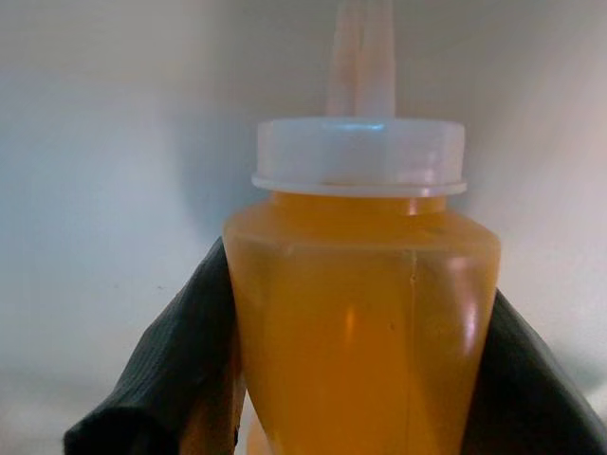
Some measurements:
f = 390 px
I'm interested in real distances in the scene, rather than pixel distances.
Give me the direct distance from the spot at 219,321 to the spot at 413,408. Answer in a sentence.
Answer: The real-world distance between the spot at 219,321 and the spot at 413,408 is approximately 0.036 meters.
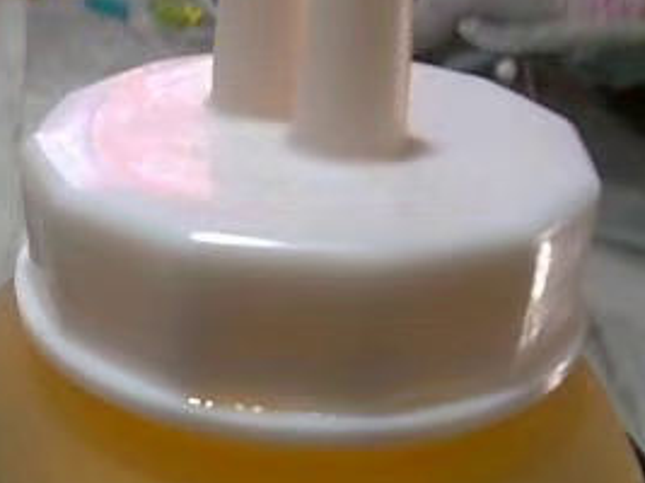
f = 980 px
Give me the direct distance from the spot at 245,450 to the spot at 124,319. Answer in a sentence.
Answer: The real-world distance between the spot at 245,450 and the spot at 124,319 is approximately 0.010 meters.
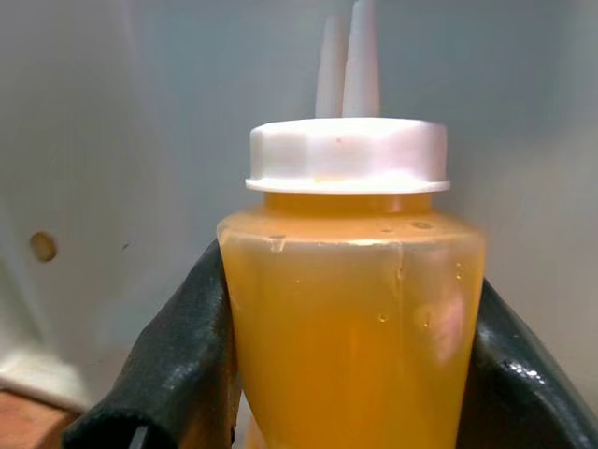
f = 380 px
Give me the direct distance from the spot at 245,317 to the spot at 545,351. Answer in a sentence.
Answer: The real-world distance between the spot at 245,317 and the spot at 545,351 is approximately 0.049 meters.
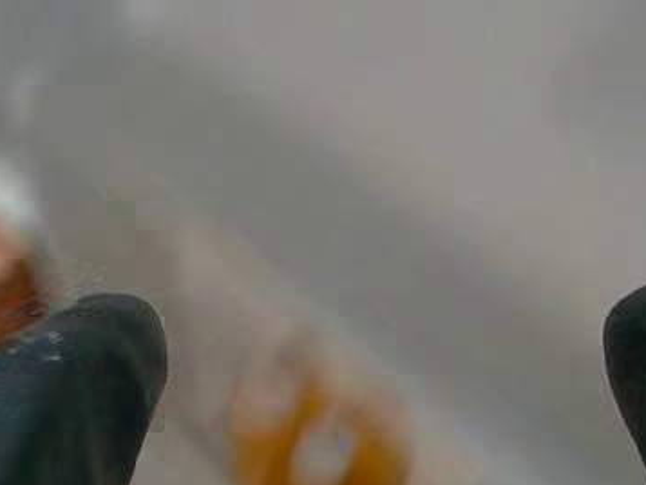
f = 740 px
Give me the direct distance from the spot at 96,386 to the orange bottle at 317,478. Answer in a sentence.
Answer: The real-world distance between the spot at 96,386 and the orange bottle at 317,478 is approximately 0.354 meters.
